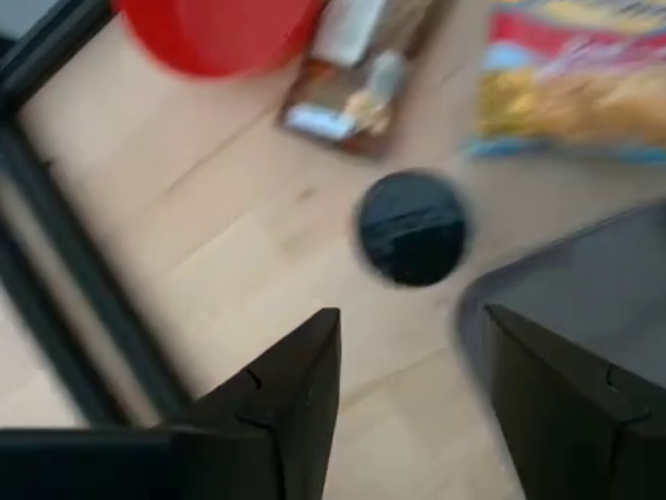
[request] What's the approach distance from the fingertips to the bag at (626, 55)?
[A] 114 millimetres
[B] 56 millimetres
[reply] A
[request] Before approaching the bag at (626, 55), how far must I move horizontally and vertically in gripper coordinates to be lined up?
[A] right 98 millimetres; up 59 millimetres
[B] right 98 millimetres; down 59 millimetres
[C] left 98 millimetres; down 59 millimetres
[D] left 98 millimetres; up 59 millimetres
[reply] A
